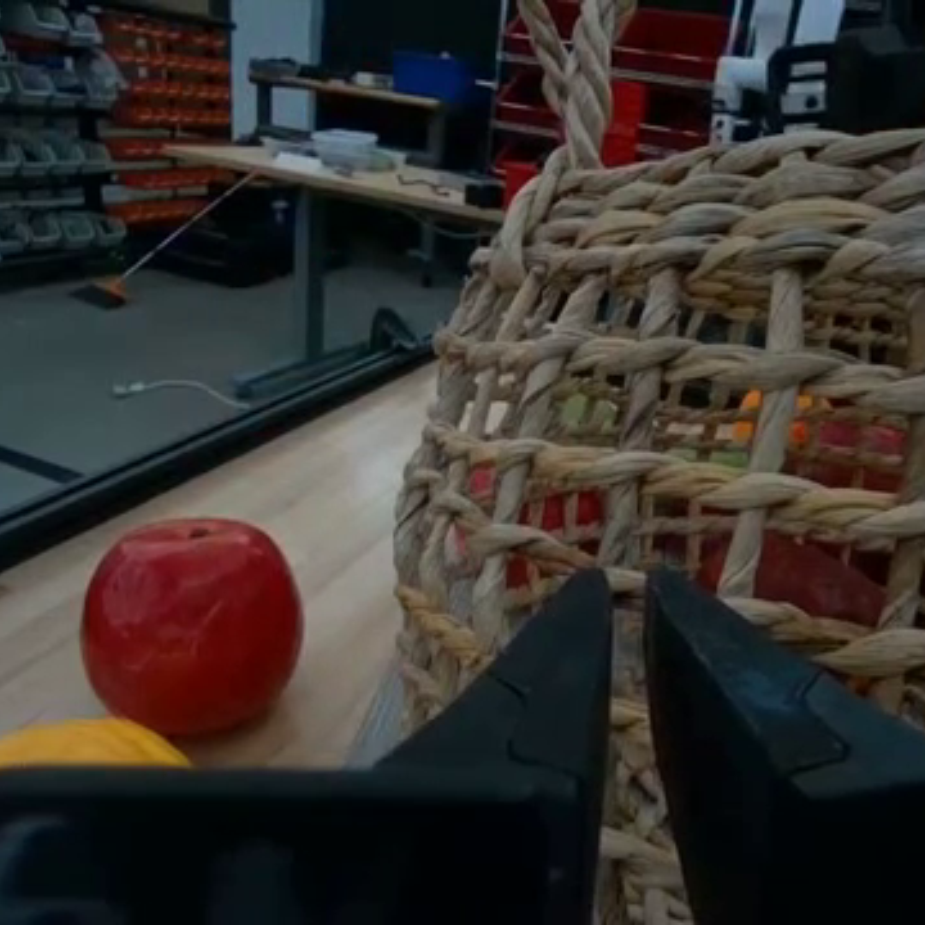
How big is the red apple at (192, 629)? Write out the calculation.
Physical size ≈ 7.7 cm
Edge pixels: (192, 520), (192, 733)
Apparent size = 733 − 520 = 213 px
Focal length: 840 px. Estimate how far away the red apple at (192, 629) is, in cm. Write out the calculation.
Depth = focal length × physical size ÷ apparent size = 840 × 7.7 ÷ 213 = 30.4 cm
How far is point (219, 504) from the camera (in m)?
0.457
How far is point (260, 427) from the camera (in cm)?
53.5
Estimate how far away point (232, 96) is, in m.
4.008
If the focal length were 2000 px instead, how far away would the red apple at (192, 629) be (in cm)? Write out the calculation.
Depth = focal length × physical size ÷ apparent size = 2000 × 7.7 ÷ 213 = 72.3 cm
